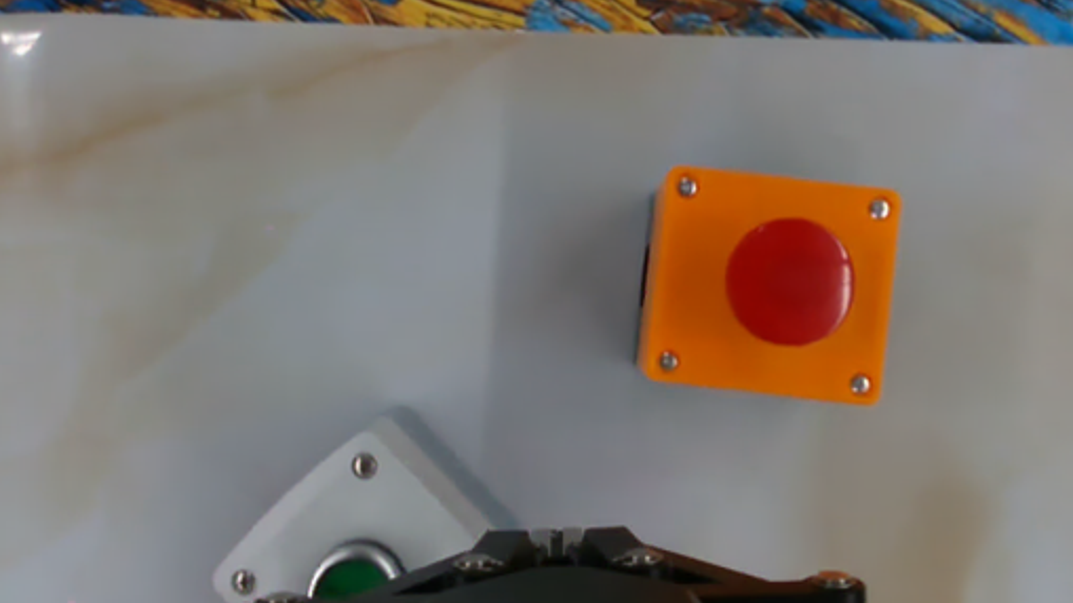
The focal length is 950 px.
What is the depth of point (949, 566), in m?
0.382
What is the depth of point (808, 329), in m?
0.297
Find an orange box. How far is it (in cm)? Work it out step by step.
Location: (705, 351)
Opposite edges: (648, 270), (891, 298)
Size in pixels = sqrt((891 - 648)^2 + (298 - 270)^2) = 245 px
True size ≈ 8.1 cm
Distance = focal length * true size / size in pixels = 950 * 8.1 / 245 = 31.4 cm
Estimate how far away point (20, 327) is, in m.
0.377
